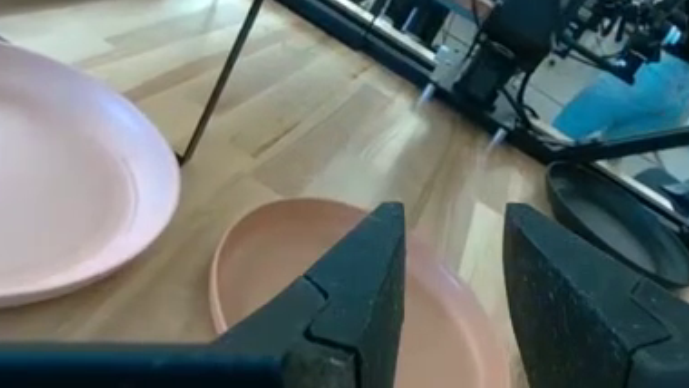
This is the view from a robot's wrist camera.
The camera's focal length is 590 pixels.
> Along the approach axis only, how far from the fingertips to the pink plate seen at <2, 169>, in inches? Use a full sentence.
In the gripper's forward direction, the gap from the tips to the pink plate seen at <2, 169> measures 7.4 in.
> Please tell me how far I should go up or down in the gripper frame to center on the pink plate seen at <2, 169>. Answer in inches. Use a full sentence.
In the tool frame, the vertical correction needed to align with the pink plate seen at <2, 169> is 2.8 in down.
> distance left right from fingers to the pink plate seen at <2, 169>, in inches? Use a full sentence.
For the fingers to line up with the pink plate seen at <2, 169>, the hand should shift 9.0 in left.
